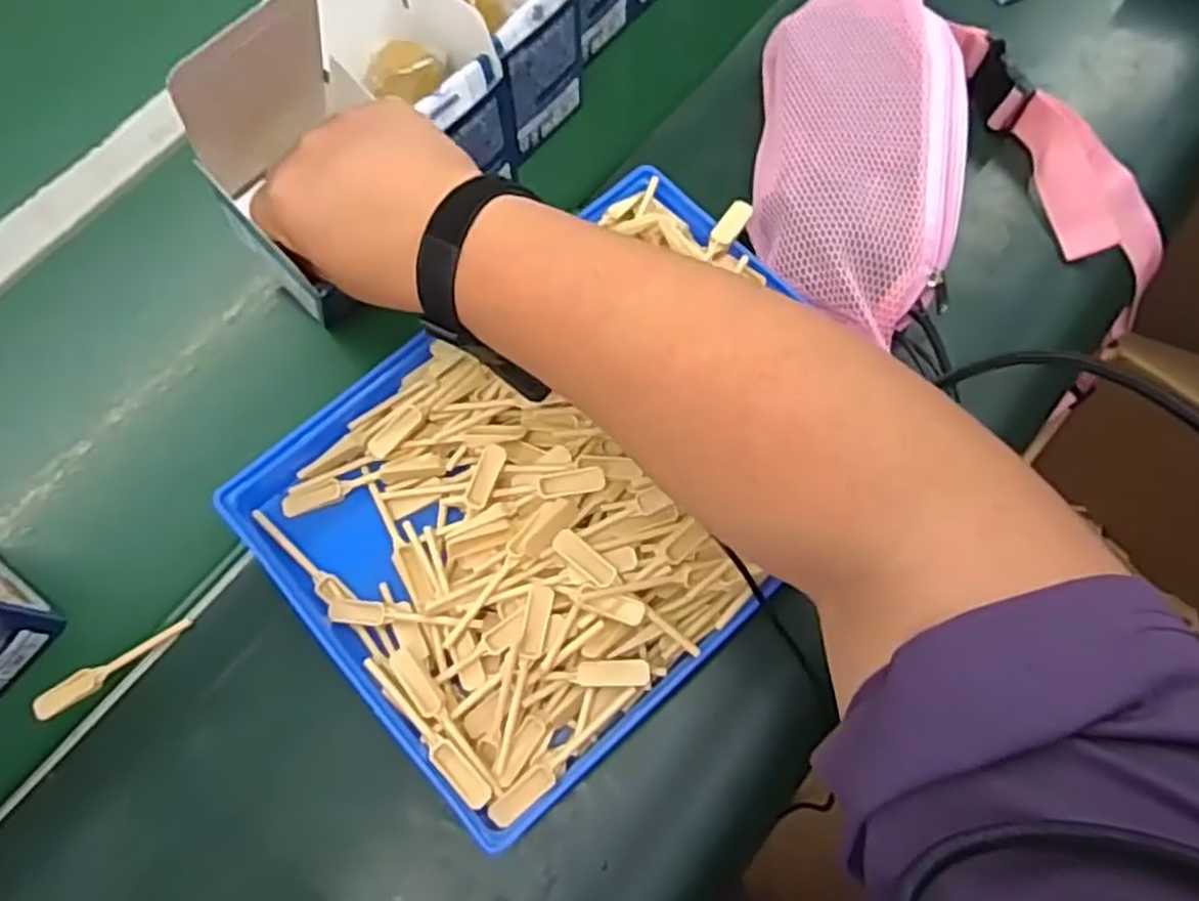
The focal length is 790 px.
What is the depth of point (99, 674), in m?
0.420
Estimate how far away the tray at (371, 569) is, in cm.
42.6
